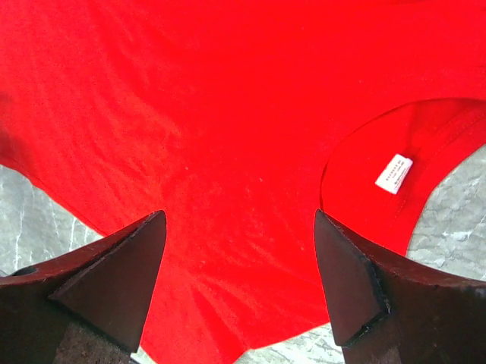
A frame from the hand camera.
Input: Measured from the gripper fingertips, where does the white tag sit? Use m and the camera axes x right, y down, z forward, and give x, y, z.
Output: (0.104, -0.019, 0.058)
